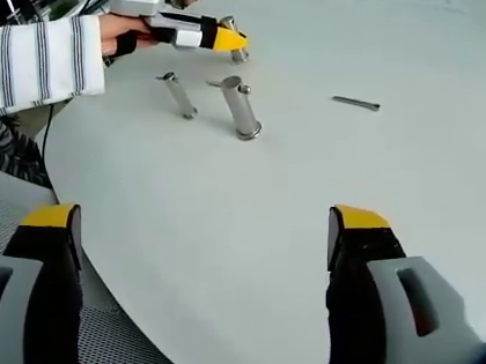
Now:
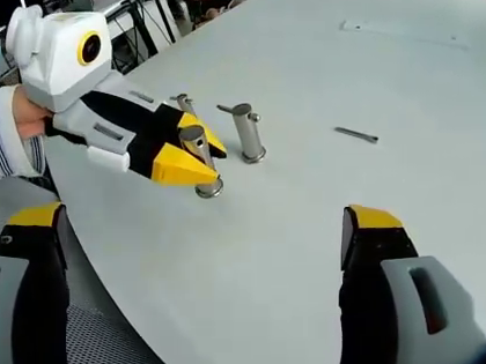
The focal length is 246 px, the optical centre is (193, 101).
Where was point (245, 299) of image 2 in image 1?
[250, 288]
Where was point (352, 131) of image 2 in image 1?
[351, 99]
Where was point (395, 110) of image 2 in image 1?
[394, 75]
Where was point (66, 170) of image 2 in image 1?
[60, 164]
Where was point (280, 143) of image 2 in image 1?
[276, 117]
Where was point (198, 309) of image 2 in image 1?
[200, 300]
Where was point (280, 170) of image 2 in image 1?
[278, 145]
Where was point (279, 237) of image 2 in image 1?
[281, 217]
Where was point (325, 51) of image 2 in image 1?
[317, 20]
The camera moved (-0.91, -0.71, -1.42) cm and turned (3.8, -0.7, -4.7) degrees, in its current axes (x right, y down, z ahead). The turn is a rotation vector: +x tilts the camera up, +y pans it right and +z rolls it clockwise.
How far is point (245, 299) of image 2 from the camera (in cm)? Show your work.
In image 1: (250, 288)
Lens distortion: too large to triangulate
Estimated depth: about 13.4 cm
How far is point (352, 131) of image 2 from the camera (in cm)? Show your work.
In image 1: (351, 99)
Lens distortion: too large to triangulate
Estimated depth: about 22.4 cm
